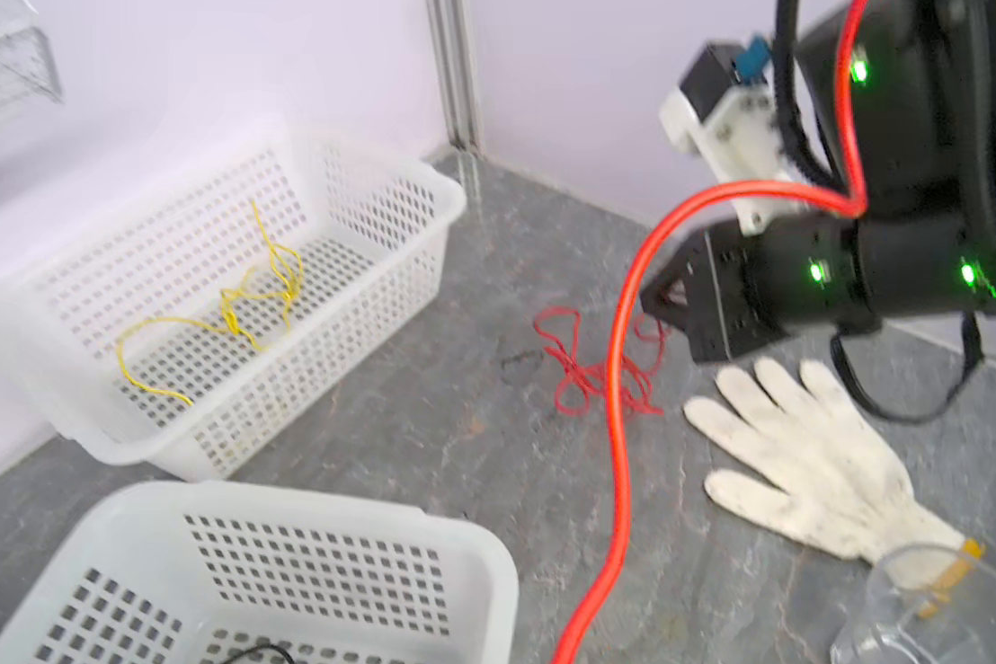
Query: Distance of the white perforated plastic basket at <348, 202> relative to the white work glove at <840, 506>, in millimeters? Tell me briefly.
Result: Just about 540 mm.
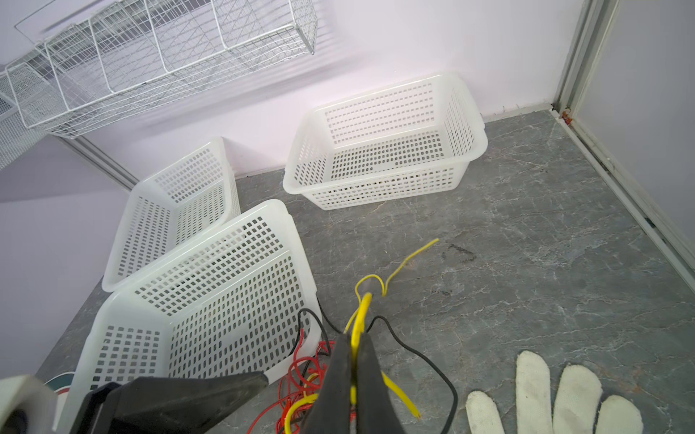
Query: Distance of the white glove at <580, 391> relative to the basket at <389, 143>, in millimeters? Tell me briefly.
Result: Just about 485 mm.
